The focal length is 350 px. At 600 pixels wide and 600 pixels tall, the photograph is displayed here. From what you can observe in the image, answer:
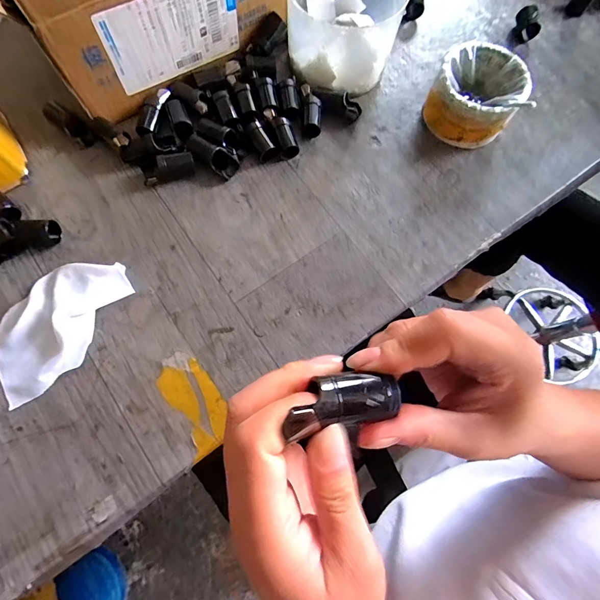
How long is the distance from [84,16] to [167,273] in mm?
208

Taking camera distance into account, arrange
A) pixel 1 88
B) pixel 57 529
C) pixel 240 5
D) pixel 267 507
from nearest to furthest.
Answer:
pixel 267 507 < pixel 57 529 < pixel 240 5 < pixel 1 88

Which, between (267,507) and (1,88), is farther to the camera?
(1,88)

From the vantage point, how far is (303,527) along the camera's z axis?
5.54 inches

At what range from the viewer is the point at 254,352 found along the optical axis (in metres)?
0.304

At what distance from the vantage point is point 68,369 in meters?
0.293

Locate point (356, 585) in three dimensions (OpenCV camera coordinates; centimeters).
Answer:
(2.2, 11.2, 13.5)

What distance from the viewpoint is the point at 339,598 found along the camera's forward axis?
13.2cm

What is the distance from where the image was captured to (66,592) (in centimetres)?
70.8

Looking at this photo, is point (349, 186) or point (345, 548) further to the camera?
point (349, 186)

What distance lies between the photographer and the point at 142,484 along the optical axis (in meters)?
0.275

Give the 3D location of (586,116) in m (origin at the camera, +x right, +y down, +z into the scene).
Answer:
(0.317, -0.203, 0.382)

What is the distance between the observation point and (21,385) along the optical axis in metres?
0.285

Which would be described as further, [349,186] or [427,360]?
[349,186]

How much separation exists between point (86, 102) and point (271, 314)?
26.5 centimetres

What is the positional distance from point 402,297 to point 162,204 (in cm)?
24.8

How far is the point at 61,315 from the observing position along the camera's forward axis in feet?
0.948

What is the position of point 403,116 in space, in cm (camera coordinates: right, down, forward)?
(11.2, -19.8, 37.4)

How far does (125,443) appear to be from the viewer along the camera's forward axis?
28.0 cm

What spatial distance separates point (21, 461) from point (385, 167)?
0.416 metres

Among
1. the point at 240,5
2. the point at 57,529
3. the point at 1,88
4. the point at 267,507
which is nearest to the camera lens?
the point at 267,507

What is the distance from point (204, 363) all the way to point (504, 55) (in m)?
0.414

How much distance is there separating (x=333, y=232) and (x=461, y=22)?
0.318 m
